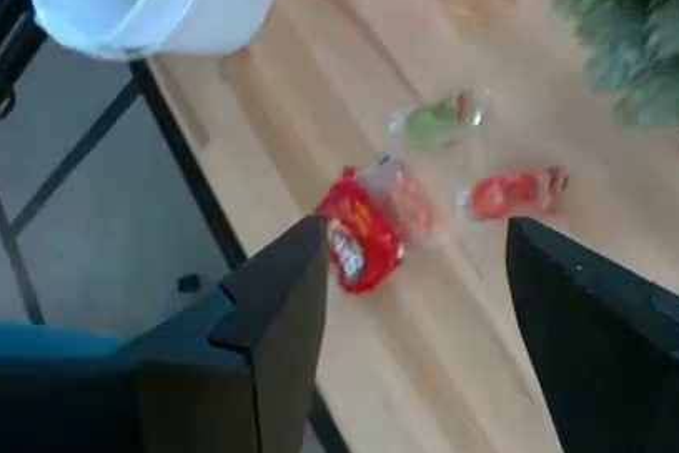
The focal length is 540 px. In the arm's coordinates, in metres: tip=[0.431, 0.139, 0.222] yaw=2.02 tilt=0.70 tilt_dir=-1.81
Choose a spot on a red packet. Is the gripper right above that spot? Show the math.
Red packet: pixel (358, 233)
Spot straight below the gripper: (621, 210)
Gap right in the picture ≈ -0.155 m
Gap up in the picture ≈ -0.017 m
Picture right, in the arm's axes = (cos(yaw), sin(yaw)) = (cos(2.02), sin(2.02)) = (-0.434, 0.901)
Picture up, in the arm's axes = (-sin(yaw), cos(yaw)) = (-0.901, -0.434)
Move = gap right × picture right + gap up × picture up = -0.155 × (-0.434, 0.901) + (-0.017) × (-0.901, -0.434) = (0.083, -0.132) m
Goal = tip + move = (0.431, 0.139) + (0.083, -0.132) = (0.514, 0.007) m
Length of the move = √(0.083² + (-0.132)²) = 0.156 m
Lined up (within 0.02 m)? 0.156 ≥ 0.02, so no
